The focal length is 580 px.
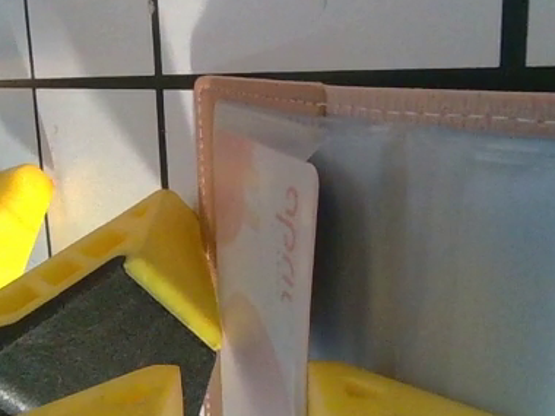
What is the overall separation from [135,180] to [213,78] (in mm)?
57

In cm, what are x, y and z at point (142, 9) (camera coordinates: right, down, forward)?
(-3.8, -5.6, 15.9)

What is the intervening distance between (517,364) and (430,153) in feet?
0.11

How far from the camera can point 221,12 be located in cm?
13.3

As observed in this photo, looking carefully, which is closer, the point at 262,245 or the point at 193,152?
the point at 262,245

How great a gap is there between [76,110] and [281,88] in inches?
4.41

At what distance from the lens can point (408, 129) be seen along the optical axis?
0.306 feet

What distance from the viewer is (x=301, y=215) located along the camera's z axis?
9.5 centimetres

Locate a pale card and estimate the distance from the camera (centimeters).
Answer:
[265,307], 11.1 centimeters

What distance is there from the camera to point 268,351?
0.11 meters

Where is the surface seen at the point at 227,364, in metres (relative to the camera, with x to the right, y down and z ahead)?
(-0.012, 0.036, 0.135)

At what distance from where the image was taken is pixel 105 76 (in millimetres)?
182

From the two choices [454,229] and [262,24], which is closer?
[454,229]

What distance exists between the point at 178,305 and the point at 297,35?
6.3 centimetres

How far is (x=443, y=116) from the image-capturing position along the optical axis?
3.55 inches

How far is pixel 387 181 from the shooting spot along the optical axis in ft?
0.32

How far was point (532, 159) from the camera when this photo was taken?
0.08 m

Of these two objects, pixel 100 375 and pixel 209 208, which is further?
pixel 209 208
